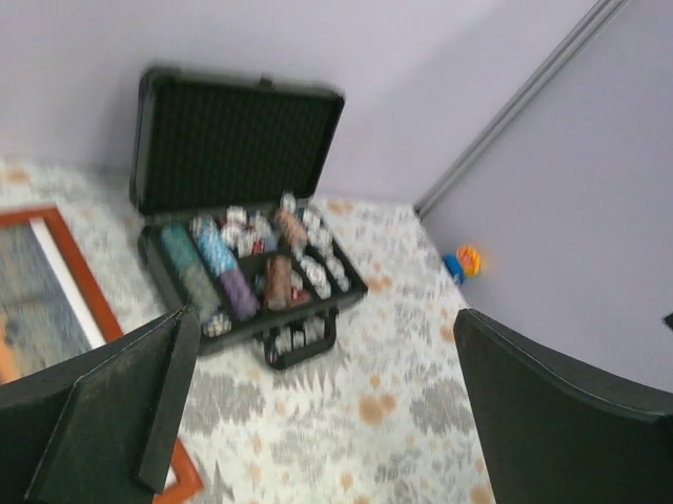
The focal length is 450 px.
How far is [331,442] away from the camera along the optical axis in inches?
24.86

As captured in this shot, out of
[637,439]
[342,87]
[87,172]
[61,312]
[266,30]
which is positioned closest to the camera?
[637,439]

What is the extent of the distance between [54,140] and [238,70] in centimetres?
29.0

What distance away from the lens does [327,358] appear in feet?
2.367

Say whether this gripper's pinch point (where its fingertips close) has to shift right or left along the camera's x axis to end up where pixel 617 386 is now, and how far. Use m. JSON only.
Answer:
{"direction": "right", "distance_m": 0.054}

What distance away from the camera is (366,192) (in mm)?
1055

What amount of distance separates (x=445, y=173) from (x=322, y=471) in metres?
0.764

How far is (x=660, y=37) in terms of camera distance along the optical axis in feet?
2.563

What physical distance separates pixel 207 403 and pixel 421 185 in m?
0.747

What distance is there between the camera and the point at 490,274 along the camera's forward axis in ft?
3.428

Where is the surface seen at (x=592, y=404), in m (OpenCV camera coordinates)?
(0.041, 0.024, 0.071)

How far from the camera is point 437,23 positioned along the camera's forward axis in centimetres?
76.0

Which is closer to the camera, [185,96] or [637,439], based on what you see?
[637,439]

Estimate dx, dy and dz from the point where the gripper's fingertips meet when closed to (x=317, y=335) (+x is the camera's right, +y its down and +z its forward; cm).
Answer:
(-2.7, 11.2, 56.7)

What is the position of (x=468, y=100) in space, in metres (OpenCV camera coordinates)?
(0.272, -0.313, 0.934)

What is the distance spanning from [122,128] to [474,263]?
0.773m

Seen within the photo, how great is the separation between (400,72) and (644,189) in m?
0.480

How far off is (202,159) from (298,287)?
241mm

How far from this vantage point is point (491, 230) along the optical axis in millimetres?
1041

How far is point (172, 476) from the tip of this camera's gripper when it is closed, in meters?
0.454

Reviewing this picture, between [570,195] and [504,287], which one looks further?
[504,287]

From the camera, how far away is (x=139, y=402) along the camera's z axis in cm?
10.2

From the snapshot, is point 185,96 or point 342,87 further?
point 342,87

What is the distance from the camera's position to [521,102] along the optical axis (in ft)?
3.167

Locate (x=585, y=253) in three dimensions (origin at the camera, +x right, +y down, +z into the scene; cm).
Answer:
(48.4, 0.3, 87.8)

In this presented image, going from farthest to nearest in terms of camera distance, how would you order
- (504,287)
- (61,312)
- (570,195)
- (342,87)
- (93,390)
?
1. (504,287)
2. (570,195)
3. (342,87)
4. (61,312)
5. (93,390)

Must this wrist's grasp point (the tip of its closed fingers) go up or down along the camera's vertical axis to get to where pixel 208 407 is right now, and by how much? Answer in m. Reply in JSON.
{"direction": "down", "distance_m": 0.181}
